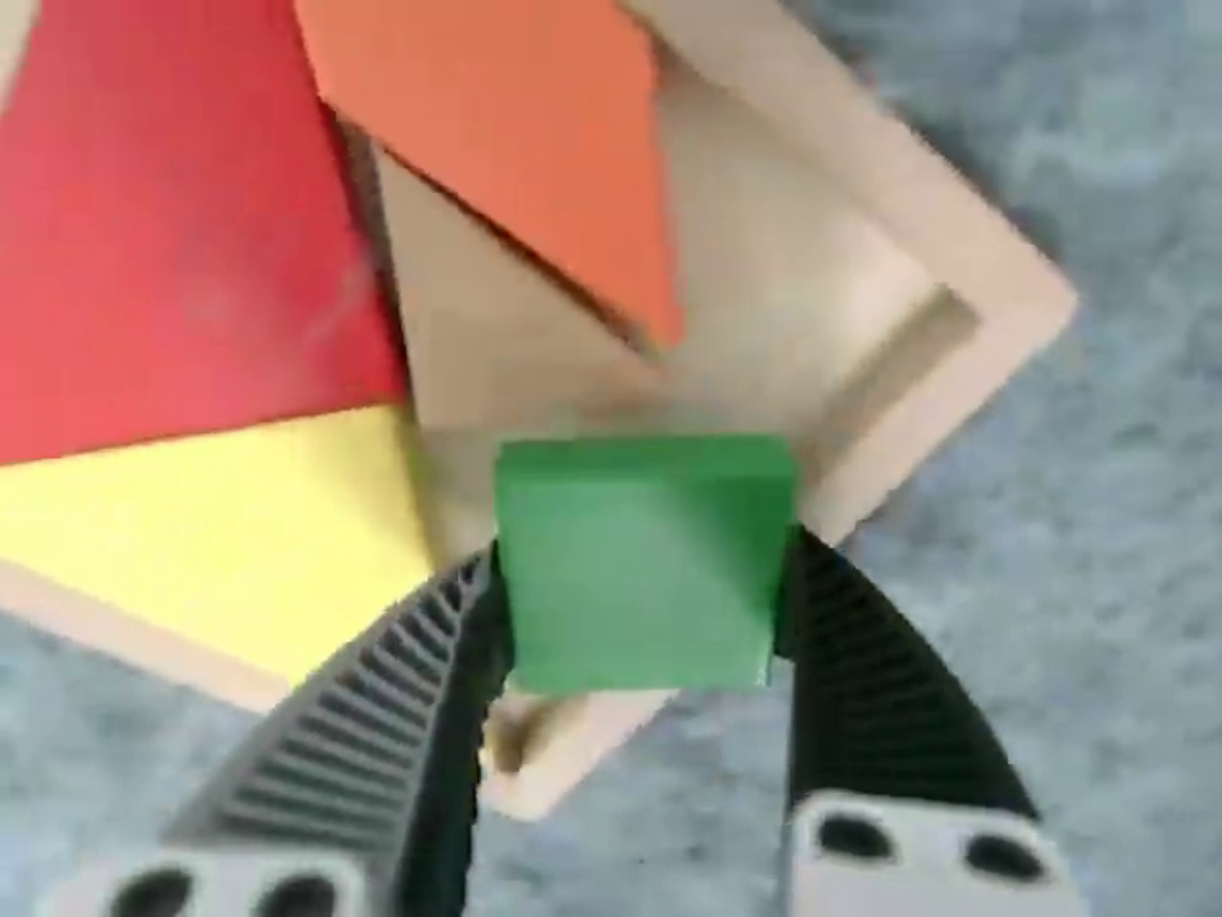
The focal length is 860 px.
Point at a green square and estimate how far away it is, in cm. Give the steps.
Position in the image: (642, 543)
Edge pixels: (503, 569), (782, 557)
Apparent size = √((782 − 503)² + (569 − 557)²) = 279 px
Real size ≈ 3.7 cm
Depth = focal length × real size ÷ apparent size = 860 × 3.7 ÷ 279 = 11.4 cm
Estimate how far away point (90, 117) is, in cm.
8.7
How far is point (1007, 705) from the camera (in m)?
0.146
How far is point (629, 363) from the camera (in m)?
0.110
